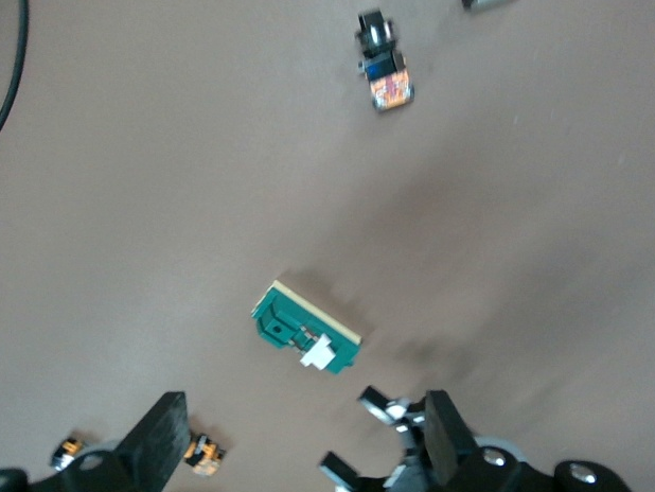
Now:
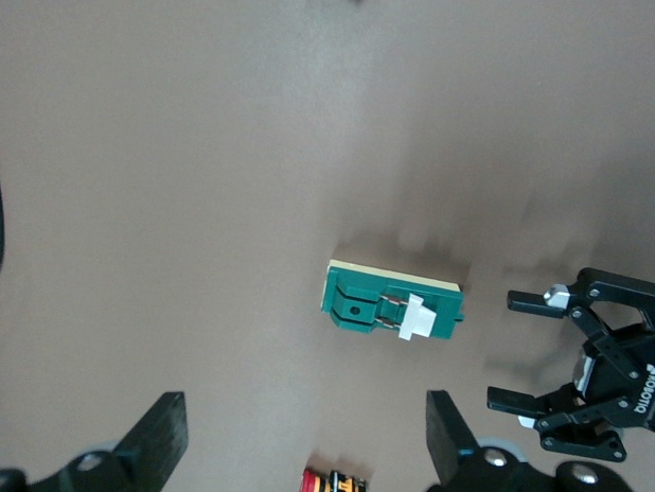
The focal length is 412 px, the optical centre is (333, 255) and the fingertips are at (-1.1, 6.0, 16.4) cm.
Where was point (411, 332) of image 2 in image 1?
[310, 361]
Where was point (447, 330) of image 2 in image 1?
[337, 368]
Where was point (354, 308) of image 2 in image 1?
[277, 327]
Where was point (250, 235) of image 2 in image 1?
[220, 234]
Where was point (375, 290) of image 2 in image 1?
[299, 320]
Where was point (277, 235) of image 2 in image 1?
[241, 244]
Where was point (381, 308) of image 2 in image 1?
[296, 334]
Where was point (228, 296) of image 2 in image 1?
[180, 272]
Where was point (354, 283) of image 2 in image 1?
[285, 309]
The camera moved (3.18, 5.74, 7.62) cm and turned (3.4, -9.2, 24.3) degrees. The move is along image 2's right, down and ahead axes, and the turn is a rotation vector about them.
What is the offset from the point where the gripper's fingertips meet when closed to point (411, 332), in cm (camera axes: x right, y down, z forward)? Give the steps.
Match in image 1: (310, 361)
Lens distortion: small
With the camera's turn undone = (310, 361) rotated by (-3.4, 9.2, -24.3) degrees = (427, 374)
Disparity in y = 374 - 332 = 42 px
Pixels from centre = 374 - 255 = 119 px
Depth = (focal length * move down - pixels from centre * move ahead) / disparity = (412 * 5.74 - 119 * 7.62) / 42 = (2364.88 - 906.78) / 42 = 1458.1 / 42 = 34.7 cm
Right of the camera = (x - centre x) * depth / focal length = (411 - 333) * 34.7 / 412 = 6.6 cm
Down from the camera = (y - centre y) * depth / focal length = (332 - 255) * 34.7 / 412 = 6.5 cm
From the fingertips = (right, down, depth) - fingertips = (6.6, 6.5, 34.7) - (-1.1, 6.0, 16.4) = (7.7, 0.5, 18.3) cm
Between the fingers? no
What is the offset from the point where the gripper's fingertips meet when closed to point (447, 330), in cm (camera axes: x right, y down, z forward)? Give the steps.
Match in image 1: (337, 368)
Lens distortion: small
With the camera's turn undone = (337, 368) rotated by (-3.4, 9.2, -24.3) degrees = (456, 371)
Disparity in y = 371 - 330 = 41 px
Pixels from centre = 371 - 255 = 116 px
Depth = (focal length * move down - pixels from centre * move ahead) / disparity = (412 * 5.74 - 116 * 7.62) / 41 = (2364.88 - 883.92) / 41 = 1480.96 / 41 = 36.1 cm
Right of the camera = (x - centre x) * depth / focal length = (447 - 333) * 36.1 / 412 = 10.0 cm
Down from the camera = (y - centre y) * depth / focal length = (330 - 255) * 36.1 / 412 = 6.6 cm
From the fingertips = (right, down, depth) - fingertips = (10.0, 6.6, 36.1) - (-1.1, 6.0, 16.4) = (11.1, 0.6, 19.7) cm
Between the fingers? no
